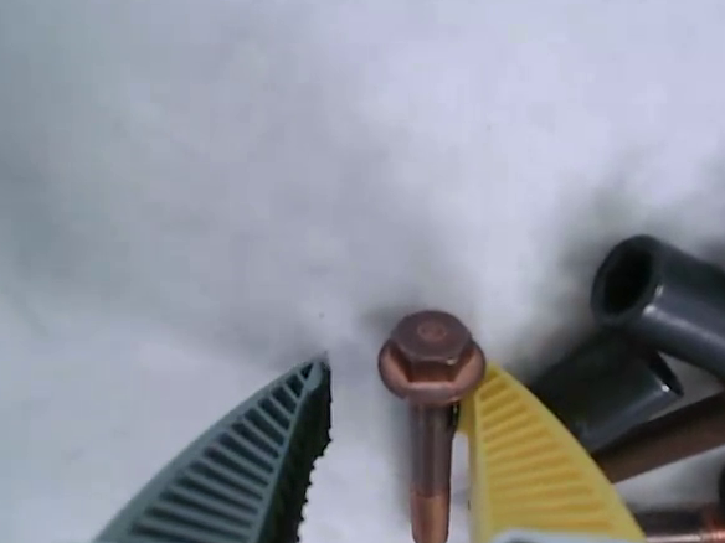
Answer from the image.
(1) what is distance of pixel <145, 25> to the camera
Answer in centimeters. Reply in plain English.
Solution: I'd estimate 8.9 cm.
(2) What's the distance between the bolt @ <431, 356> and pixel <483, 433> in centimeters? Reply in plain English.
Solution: It's about 1.6 cm.
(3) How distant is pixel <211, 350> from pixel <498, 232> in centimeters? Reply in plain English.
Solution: Approximately 6.5 cm.
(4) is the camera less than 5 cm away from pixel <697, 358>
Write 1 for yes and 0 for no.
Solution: 0
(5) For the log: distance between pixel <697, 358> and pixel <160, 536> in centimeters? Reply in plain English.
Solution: Close to 9.3 cm.
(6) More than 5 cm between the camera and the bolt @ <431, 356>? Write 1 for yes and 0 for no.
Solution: 1
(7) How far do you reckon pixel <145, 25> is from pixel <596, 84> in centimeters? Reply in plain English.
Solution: Best guess: 7.1 cm.
